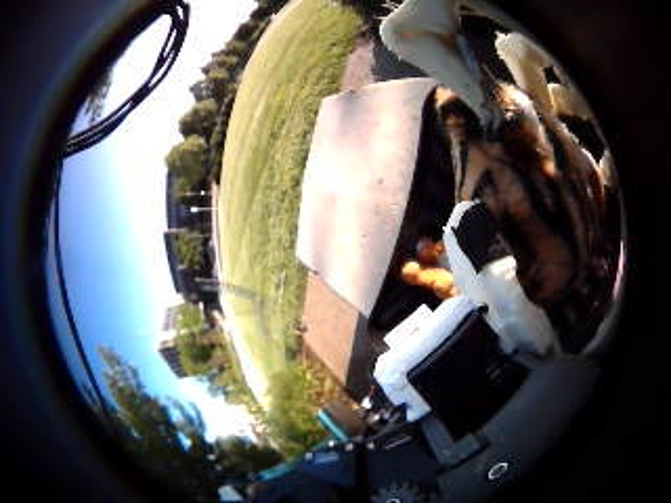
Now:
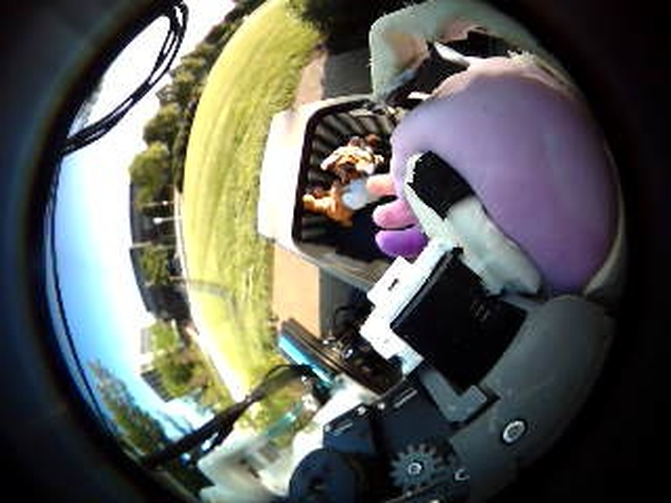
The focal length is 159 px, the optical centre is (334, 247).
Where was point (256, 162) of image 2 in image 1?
[294, 160]
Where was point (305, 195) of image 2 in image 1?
[409, 263]
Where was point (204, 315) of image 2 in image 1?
[231, 308]
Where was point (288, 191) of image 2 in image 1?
[347, 216]
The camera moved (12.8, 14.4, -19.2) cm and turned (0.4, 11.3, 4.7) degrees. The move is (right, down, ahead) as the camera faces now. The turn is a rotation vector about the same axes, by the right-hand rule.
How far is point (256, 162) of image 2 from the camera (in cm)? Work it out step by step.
Same point in image 1: (294, 160)
Lens distortion: too large to triangulate
Estimated depth ≈ 159.3 cm
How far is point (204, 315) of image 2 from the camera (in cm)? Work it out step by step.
Same point in image 1: (231, 308)
Lens distortion: too large to triangulate
Estimated depth ≈ 356.6 cm
